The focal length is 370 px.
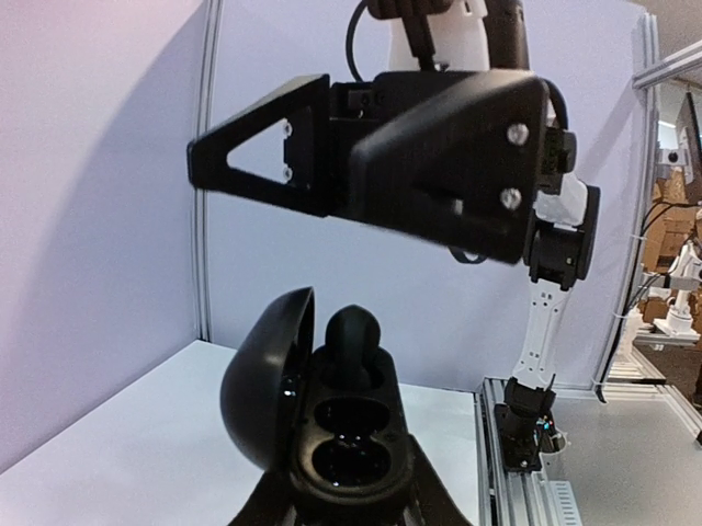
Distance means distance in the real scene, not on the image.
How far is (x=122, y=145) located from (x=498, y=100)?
726 mm

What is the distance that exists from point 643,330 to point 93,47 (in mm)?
1721

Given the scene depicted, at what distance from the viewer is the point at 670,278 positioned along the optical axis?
645 millimetres

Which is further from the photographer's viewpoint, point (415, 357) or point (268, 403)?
point (415, 357)

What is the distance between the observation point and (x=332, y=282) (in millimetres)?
849

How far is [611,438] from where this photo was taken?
0.564 metres

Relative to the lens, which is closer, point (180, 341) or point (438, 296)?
point (438, 296)

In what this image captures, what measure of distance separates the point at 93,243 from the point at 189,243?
0.316 metres

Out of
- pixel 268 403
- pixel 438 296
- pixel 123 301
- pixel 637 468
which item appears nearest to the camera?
pixel 268 403

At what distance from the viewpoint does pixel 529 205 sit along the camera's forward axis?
0.115 m

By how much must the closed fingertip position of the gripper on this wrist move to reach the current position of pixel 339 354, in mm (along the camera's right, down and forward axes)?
(-3, -28, 0)

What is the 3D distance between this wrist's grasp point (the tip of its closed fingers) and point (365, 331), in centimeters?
3.4

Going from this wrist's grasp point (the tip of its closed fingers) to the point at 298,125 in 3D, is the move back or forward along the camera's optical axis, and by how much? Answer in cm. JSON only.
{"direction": "forward", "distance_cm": 6.3}

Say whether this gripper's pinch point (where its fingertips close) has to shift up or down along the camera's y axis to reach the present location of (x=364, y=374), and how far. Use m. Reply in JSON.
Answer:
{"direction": "up", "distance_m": 0.023}

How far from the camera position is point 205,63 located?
799 millimetres

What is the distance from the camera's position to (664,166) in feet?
1.934

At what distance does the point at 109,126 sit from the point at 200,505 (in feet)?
2.152

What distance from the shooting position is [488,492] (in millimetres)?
476

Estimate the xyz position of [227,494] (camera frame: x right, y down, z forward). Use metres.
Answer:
(-0.175, 0.345, 0.449)

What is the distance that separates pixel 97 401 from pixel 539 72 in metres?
1.130

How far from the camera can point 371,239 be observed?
31.87 inches

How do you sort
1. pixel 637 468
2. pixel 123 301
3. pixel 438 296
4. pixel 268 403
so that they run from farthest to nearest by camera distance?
pixel 438 296
pixel 123 301
pixel 637 468
pixel 268 403

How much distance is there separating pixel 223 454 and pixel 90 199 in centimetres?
49.9

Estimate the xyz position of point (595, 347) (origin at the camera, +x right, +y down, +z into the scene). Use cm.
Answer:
(58.4, 21.4, 73.5)

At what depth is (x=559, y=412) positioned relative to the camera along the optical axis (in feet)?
2.201

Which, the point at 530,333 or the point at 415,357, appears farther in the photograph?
the point at 415,357

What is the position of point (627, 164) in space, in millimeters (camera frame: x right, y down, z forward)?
(608, -202, 638)
